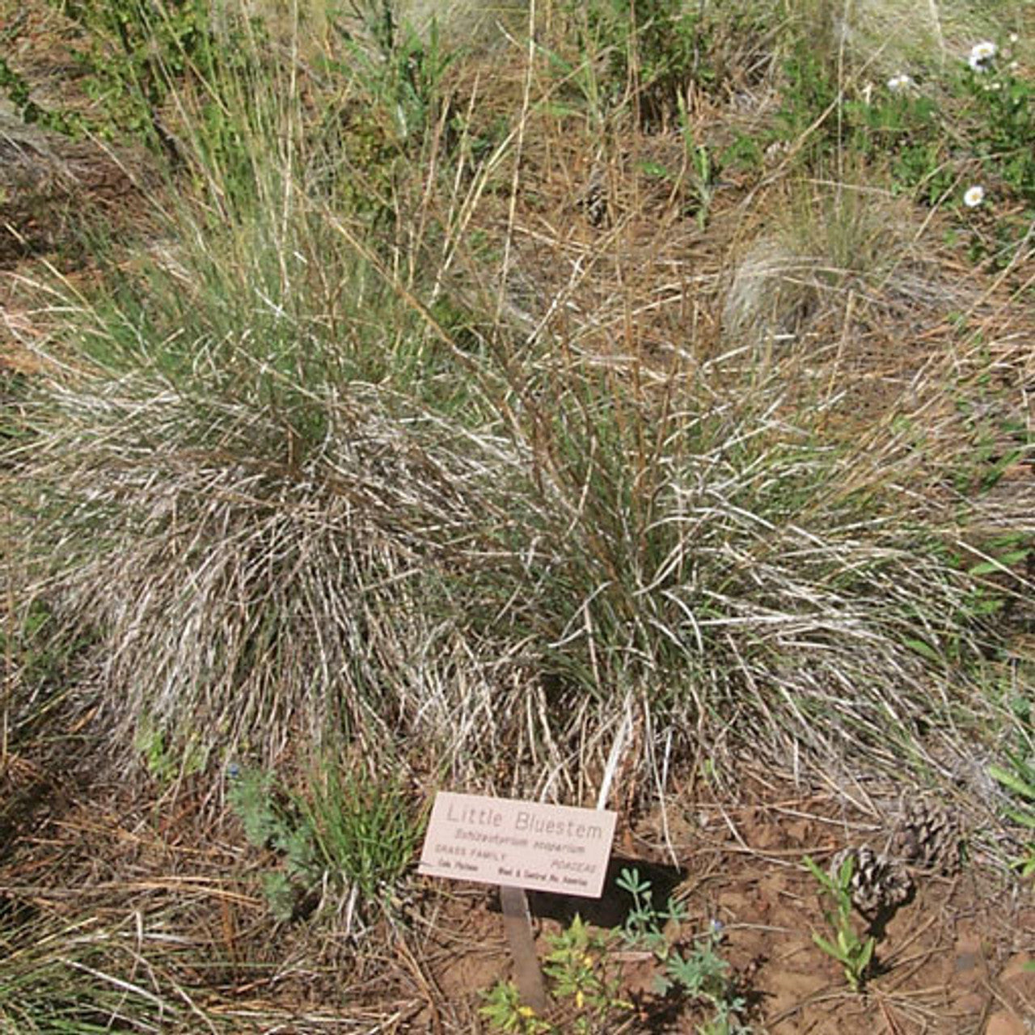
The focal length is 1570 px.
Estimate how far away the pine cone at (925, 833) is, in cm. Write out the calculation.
Endpoints: (887, 843), (963, 843)
True size ≈ 12.6 cm
Size in the image = 963 - 887 = 76 px
Distance = focal length * true size / size in the image = 1570 * 12.6 / 76 = 260.3 cm
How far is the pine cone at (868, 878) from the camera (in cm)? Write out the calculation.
Endpoints: (850, 847), (895, 909)
True size ≈ 12.2 cm
Size in the image = sqrt((895 - 850)^2 + (909 - 847)^2) = 77 px
Distance = focal length * true size / size in the image = 1570 * 12.2 / 77 = 248.8 cm
